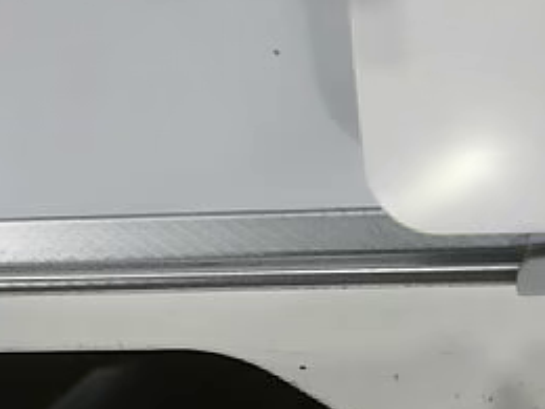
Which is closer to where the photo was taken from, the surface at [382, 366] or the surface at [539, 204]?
surface at [539, 204]
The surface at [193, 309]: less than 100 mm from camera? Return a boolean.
false
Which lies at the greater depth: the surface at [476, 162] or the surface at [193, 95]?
surface at [193, 95]
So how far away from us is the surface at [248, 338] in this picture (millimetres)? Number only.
266
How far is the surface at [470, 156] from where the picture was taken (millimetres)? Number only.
203
